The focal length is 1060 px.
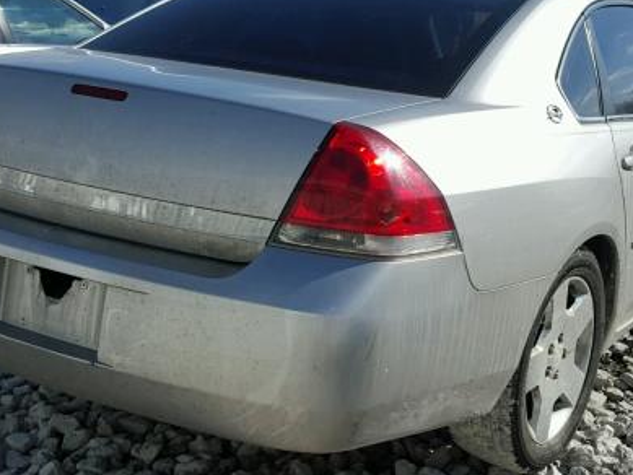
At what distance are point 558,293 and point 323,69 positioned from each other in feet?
3.04

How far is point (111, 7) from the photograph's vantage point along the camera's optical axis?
11399 mm

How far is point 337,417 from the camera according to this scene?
7.71 ft

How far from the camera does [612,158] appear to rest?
3.20 m

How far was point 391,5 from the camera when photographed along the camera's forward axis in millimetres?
3246

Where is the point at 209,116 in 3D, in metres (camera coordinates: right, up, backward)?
(-0.25, 0.28, -2.43)

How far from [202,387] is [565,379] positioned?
1310mm

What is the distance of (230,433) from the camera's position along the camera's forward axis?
7.99ft

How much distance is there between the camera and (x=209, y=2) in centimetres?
349

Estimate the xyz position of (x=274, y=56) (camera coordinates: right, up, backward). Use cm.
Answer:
(-12, 52, -305)

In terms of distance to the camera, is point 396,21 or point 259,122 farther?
point 396,21

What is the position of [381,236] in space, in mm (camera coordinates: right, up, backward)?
(145, 2, -2338)

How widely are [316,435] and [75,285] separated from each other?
2.20 feet

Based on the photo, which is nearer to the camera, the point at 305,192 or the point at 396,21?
the point at 305,192

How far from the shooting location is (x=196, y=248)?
2.43 metres

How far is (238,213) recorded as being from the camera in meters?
2.37

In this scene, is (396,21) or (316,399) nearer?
(316,399)

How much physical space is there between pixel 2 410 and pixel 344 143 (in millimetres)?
1697

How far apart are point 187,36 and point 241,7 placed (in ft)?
0.78

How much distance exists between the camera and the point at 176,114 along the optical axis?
8.07 ft

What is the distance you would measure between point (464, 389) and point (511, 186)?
525 millimetres
